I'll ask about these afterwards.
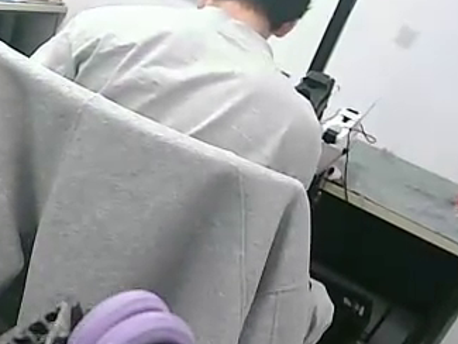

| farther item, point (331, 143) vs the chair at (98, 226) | point (331, 143) |
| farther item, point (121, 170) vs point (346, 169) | point (346, 169) |
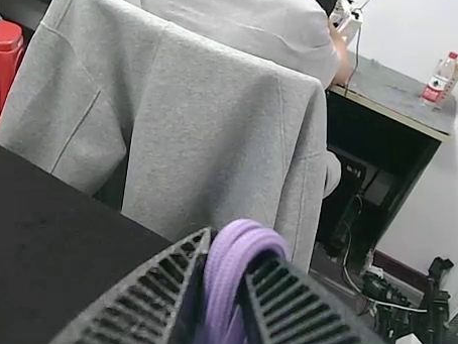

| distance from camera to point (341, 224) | 205 cm |
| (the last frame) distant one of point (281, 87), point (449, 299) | point (449, 299) |
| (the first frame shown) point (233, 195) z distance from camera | 76 cm |
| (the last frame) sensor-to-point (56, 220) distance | 62 cm |
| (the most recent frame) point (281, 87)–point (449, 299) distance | 140 cm |
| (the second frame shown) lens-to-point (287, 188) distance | 80 cm |
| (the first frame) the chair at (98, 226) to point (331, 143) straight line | 105 cm |
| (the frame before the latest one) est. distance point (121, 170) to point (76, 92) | 12 cm |
